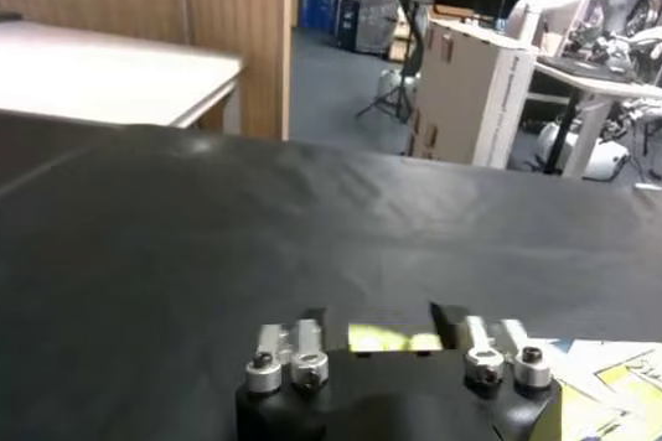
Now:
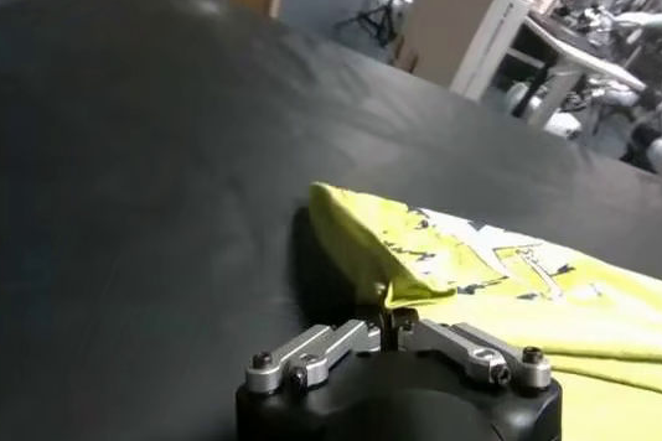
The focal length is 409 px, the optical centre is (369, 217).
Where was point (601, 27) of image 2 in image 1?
[619, 52]
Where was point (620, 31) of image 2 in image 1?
[640, 49]
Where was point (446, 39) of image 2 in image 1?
[461, 104]
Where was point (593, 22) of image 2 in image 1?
[609, 49]
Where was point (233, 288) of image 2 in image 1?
out of view
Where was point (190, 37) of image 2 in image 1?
[179, 184]
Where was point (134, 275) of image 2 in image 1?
out of view
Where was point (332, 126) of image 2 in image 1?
[335, 246]
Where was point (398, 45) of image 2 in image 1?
[416, 120]
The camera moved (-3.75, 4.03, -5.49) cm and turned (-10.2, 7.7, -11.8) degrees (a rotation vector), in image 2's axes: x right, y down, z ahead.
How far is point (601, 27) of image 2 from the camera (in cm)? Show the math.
Match in image 1: (619, 52)
Lens distortion: small
Without the rotation = (619, 52) rotated by (10.2, -7.7, 11.8) degrees = (600, 29)
Disparity in y = 29 - 27 = 2 px, too small to triangulate
Depth by eye: about 257.5 cm
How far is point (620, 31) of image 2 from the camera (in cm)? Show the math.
Match in image 1: (640, 49)
Lens distortion: small
Without the rotation = (640, 49) rotated by (10.2, -7.7, 11.8) degrees = (619, 31)
Disparity in x = 619 - 620 = -1 px, too small to triangulate
Depth by eye: about 257.6 cm
